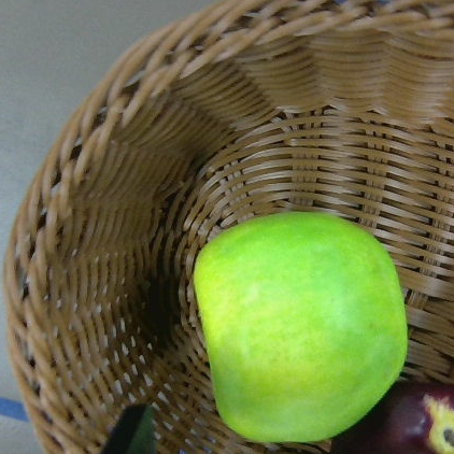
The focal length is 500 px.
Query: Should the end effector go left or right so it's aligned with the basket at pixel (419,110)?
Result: right
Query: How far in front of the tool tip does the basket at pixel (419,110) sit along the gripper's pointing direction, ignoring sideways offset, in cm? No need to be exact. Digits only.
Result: 6
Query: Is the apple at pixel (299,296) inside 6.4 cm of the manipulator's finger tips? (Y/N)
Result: Y
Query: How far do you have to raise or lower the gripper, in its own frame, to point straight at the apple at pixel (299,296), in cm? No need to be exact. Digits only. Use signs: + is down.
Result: -4
